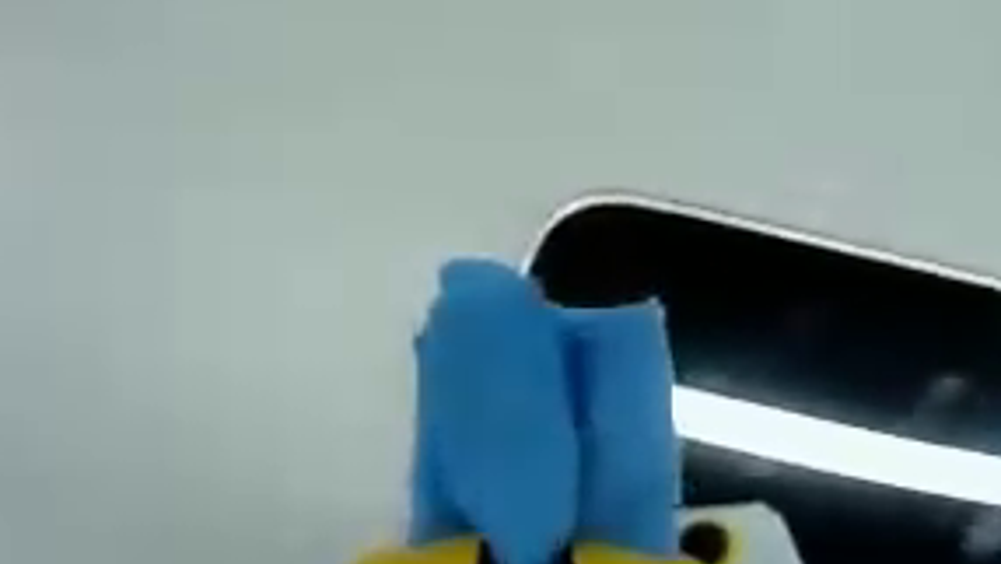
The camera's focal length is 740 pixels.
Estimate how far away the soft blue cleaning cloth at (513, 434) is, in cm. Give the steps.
Physical span ≈ 4.2 cm
Endpoints: (418, 434), (673, 434)
Span in pixels = 673 - 418 = 255 px
Distance = focal length * physical span / span in pixels = 740 * 4.2 / 255 = 12.2 cm
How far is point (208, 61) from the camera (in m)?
0.22
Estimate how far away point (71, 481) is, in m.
0.17
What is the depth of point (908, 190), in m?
0.14
